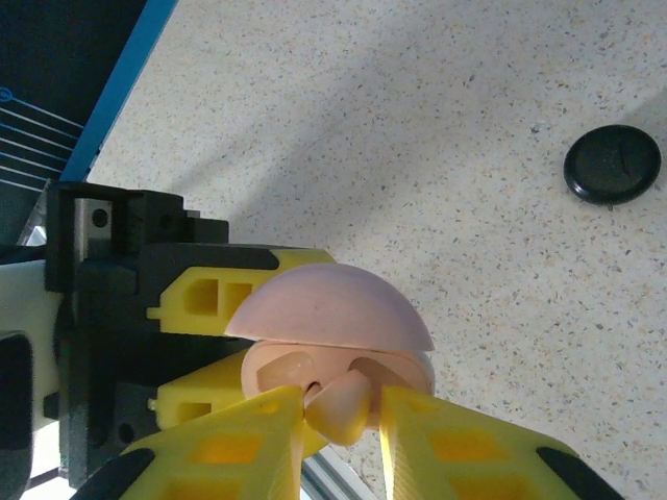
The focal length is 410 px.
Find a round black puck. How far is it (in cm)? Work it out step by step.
Pixel: (614, 163)
Edge pixels: (612, 125), (612, 204)
Size in pixels = 204 - 125 = 79 px
True size ~ 4.8 cm
Distance from the camera = focal length * true size / size in pixels = 410 * 4.8 / 79 = 24.9 cm
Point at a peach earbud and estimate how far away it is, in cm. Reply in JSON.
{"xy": [343, 404], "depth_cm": 8.8}
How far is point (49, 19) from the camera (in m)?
0.491
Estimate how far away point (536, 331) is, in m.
0.263
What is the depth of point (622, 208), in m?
0.250
